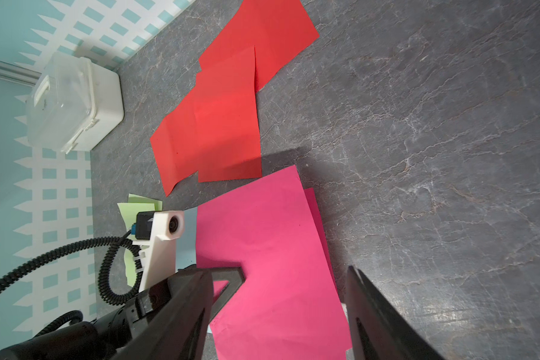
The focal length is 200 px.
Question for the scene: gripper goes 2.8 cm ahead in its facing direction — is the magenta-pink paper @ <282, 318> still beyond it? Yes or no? yes
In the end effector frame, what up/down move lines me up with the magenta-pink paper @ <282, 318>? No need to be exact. down: 14 cm
